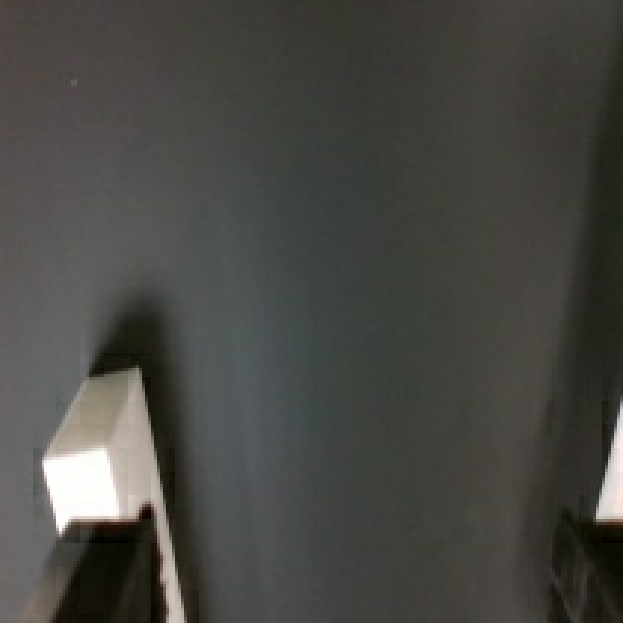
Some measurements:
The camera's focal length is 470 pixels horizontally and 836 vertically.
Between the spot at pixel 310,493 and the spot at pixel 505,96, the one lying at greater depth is the spot at pixel 310,493.
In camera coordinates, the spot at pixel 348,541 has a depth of 190 mm.
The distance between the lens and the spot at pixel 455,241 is 161 mm.
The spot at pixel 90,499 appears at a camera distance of 149 mm.
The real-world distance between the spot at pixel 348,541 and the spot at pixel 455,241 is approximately 80 mm.
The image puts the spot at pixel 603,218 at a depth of 158 mm.
